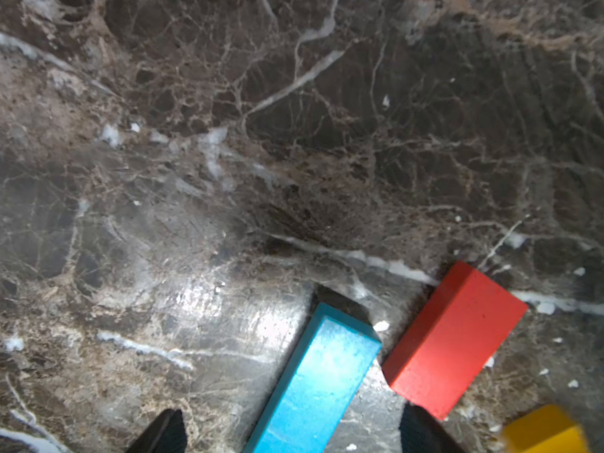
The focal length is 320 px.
tcp to the long yellow block @ 545,441 along the approach axis, how far
[a] 31mm [b] 7mm [c] 14mm
Answer:
a
Should the jaws be shifted right to match up with the red block @ 469,317?
[a] No [b] Yes
Answer:
b
Estimate the left/right move needed to align the gripper with the light blue block @ 338,347.
[a] 22mm to the left [b] 22mm to the right
Answer:
b
